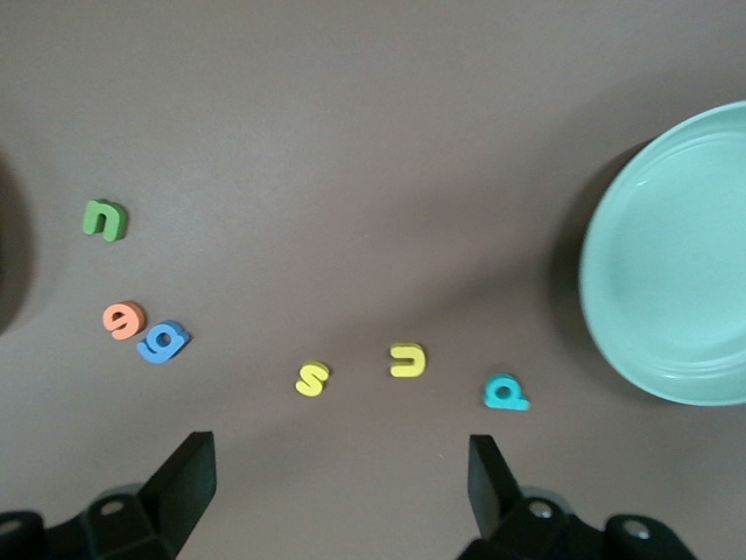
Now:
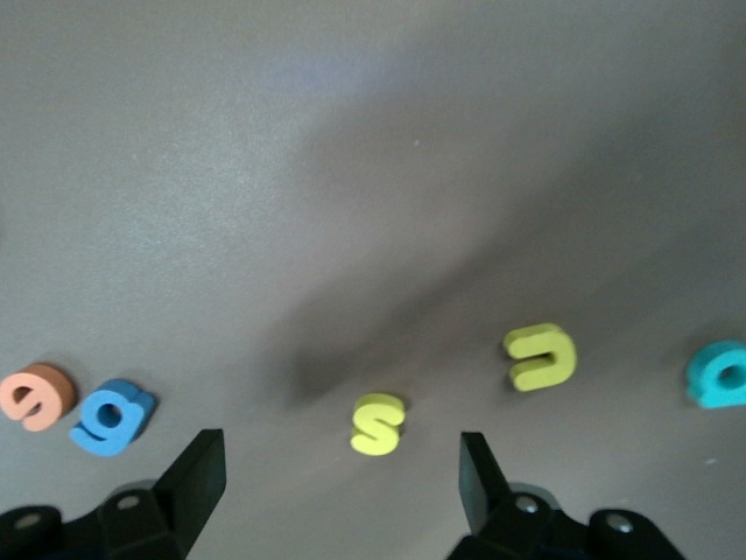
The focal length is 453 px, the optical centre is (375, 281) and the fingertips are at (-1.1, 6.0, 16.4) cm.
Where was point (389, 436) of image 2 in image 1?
[317, 386]
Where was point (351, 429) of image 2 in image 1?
[298, 377]
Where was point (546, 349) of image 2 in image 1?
[410, 356]
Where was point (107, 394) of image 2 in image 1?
[166, 327]
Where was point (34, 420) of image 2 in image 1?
[119, 333]
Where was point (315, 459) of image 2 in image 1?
[273, 391]
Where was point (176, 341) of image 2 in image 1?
[212, 307]
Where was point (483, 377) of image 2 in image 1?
[375, 365]
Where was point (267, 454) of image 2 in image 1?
[246, 383]
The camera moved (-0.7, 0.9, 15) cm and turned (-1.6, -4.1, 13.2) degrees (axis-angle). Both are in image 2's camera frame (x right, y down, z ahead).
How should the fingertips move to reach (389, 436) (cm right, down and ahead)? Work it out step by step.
In image 1: (317, 386)
Lens distortion: small
Without the rotation = (317, 386) rotated by (1.6, 4.1, -13.2) degrees = (373, 379)
Disparity in y = 379 - 436 = -57 px
Pixels from centre = 379 - 281 = 98 px
Depth = (focal length · move down - pixels from centre · move ahead) / disparity = (453 · 0.9 - 98 · 15) / (-57) = (407.7 - 1470) / (-57) = -1062.3 / (-57) = 18.6 cm
Right of the camera = (x - centre x) · depth / focal length = (389 - 375) · 18.6 / 453 = 0.6 cm
Down from the camera = (y - centre y) · depth / focal length = (436 - 281) · 18.6 / 453 = 6.4 cm
Offset = (right, down, depth) - fingertips = (0.6, 6.4, 18.6) - (-1.1, 6.0, 16.4) = (1.7, 0.4, 2.2) cm
Between the fingers? no
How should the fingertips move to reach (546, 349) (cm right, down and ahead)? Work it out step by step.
In image 1: (410, 356)
Lens distortion: small
Without the rotation = (410, 356) rotated by (1.6, 4.1, -13.2) degrees = (457, 330)
Disparity in x = 457 - 546 = -89 px
Pixels from centre = 457 - 375 = 82 px
Depth = (focal length · move right - pixels from centre · move ahead) / disparity = (453 · (-0.7) - 82 · 15) / (-89) = (-317.1 - 1230) / (-89) = -1547.1 / (-89) = 17.4 cm
Right of the camera = (x - centre x) · depth / focal length = (546 - 375) · 17.4 / 453 = 6.6 cm
Down from the camera = (y - centre y) · depth / focal length = (349 - 281) · 17.4 / 453 = 2.6 cm
Offset = (right, down, depth) - fingertips = (6.6, 2.6, 17.4) - (-1.1, 6.0, 16.4) = (7.7, -3.4, 1.0) cm
Between the fingers? no
